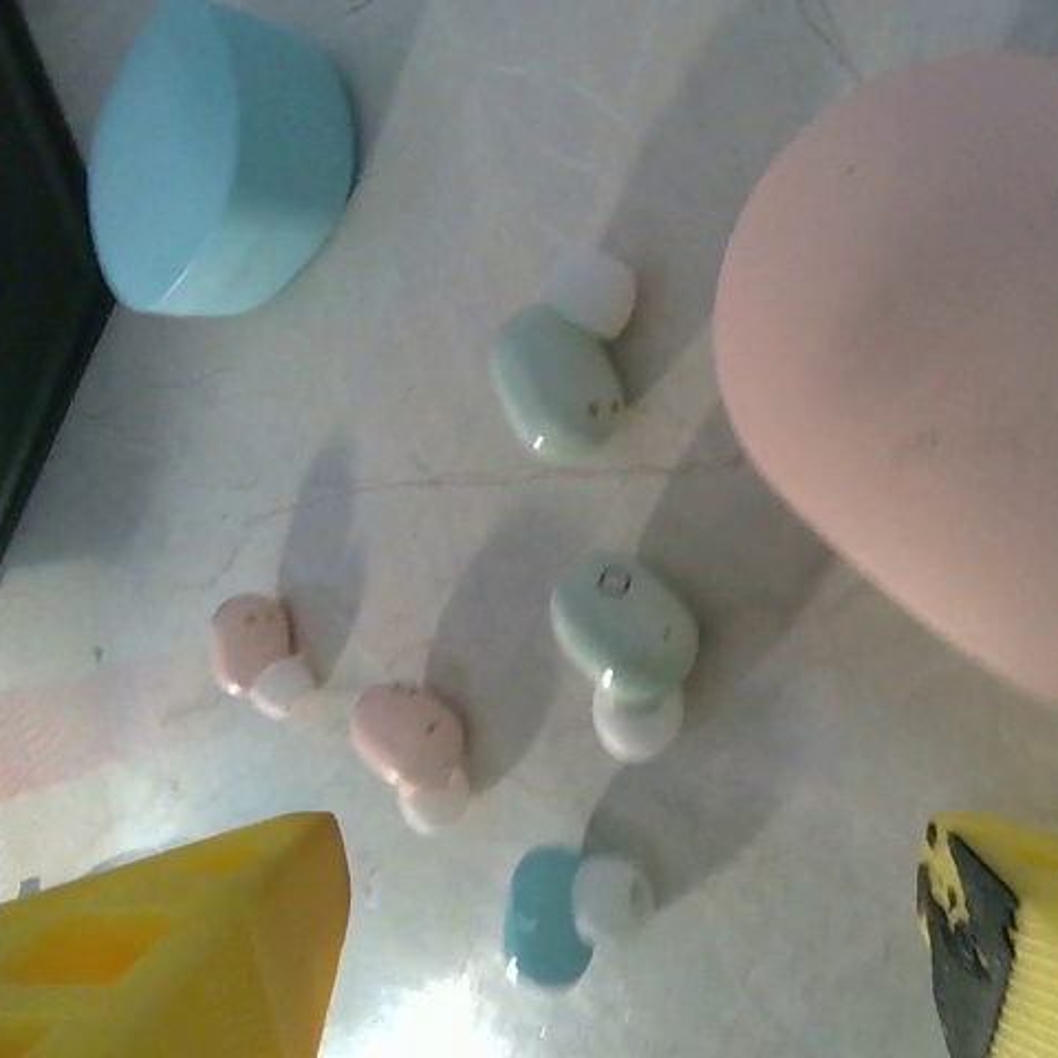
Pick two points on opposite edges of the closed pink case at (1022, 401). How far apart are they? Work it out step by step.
Actual size ≈ 4.7 cm
Endpoints: (1022, 58), (1022, 686)
Size in pixels = 686 − 58 = 628 px
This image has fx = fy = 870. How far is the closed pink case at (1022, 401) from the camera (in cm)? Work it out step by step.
Depth = focal length × actual size ÷ size in pixels = 870 × 4.7 ÷ 628 = 6.5 cm
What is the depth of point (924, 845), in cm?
9.4
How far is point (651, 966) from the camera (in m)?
0.13
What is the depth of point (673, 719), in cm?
11.7
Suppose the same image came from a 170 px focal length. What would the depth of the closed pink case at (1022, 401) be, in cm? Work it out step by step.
Depth = focal length × actual size ÷ size in pixels = 170 × 4.7 ÷ 628 = 1.3 cm
